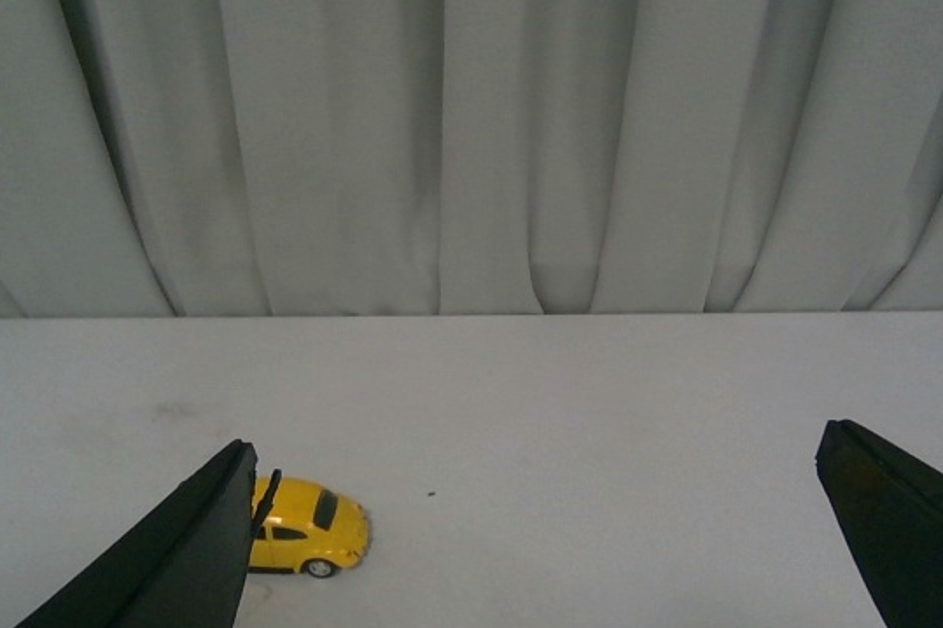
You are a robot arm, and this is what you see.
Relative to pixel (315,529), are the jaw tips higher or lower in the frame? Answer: In the frame, the jaw tips appear higher than pixel (315,529).
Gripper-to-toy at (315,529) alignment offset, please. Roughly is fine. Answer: You'd go 8cm left and 22cm down.
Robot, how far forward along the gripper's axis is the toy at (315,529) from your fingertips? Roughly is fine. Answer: Still 18cm.
